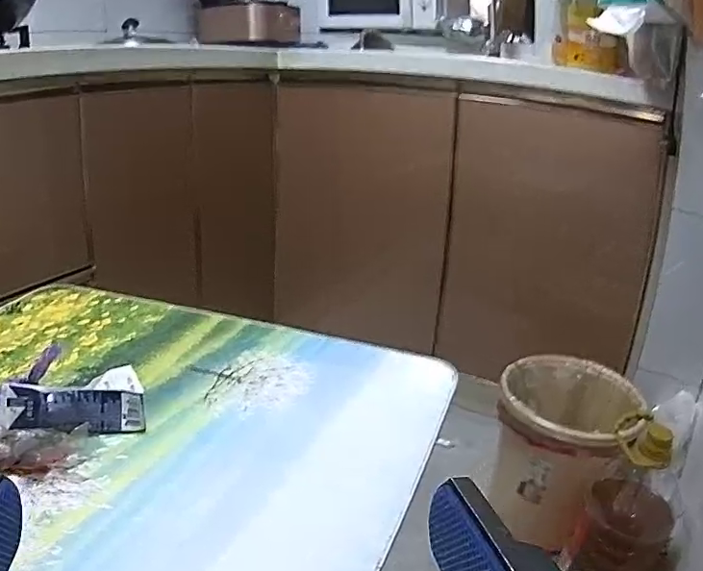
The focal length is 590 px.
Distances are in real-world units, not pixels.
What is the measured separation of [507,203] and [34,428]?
105.1 centimetres

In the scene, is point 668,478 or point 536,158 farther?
point 536,158

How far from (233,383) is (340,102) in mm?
929

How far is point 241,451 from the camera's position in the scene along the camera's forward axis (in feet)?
1.538

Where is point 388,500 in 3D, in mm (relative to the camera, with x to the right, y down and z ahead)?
(32, 159, 425)

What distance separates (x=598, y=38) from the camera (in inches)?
57.16

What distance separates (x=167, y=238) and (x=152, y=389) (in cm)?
66.2

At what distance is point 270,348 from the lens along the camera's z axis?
0.646 metres

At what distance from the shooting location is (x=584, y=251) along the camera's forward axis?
118.9cm

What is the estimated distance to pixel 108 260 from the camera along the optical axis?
1.011 meters

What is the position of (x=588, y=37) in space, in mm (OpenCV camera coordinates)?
(685, -682, 1461)

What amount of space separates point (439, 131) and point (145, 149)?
0.617 meters

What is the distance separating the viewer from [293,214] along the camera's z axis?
147.6cm

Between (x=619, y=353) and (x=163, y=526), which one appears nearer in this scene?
(x=163, y=526)

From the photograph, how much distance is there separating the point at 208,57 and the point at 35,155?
1.505 feet

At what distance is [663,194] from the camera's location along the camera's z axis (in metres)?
1.073

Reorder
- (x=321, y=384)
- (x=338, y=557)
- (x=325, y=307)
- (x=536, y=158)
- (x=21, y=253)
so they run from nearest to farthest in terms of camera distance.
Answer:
(x=338, y=557), (x=321, y=384), (x=21, y=253), (x=536, y=158), (x=325, y=307)

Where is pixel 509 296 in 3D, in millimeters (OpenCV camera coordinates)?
(354, 21, 1295)

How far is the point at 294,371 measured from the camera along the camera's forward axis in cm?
60.2

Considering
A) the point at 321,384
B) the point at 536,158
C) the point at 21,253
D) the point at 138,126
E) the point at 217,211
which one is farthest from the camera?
the point at 217,211

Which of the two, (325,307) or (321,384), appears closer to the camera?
(321,384)

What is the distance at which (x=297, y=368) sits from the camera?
1.992 feet

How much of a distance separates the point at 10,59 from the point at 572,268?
111.9 centimetres
